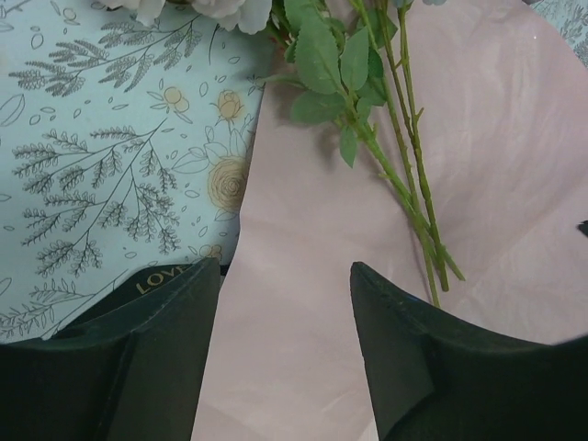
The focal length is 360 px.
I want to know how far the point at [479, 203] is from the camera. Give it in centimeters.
40.1
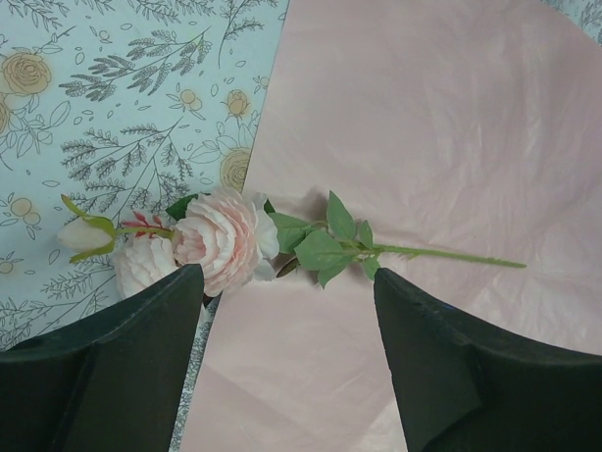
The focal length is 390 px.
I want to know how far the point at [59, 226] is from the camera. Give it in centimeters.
26.4
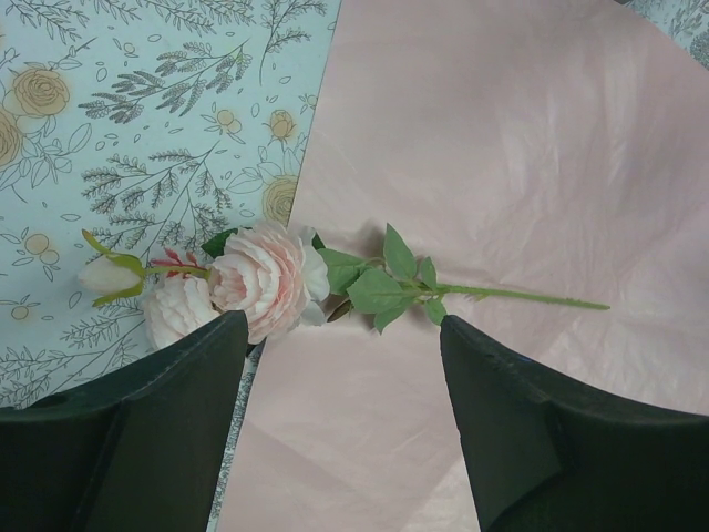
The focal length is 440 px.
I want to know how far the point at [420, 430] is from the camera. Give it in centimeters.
38.3
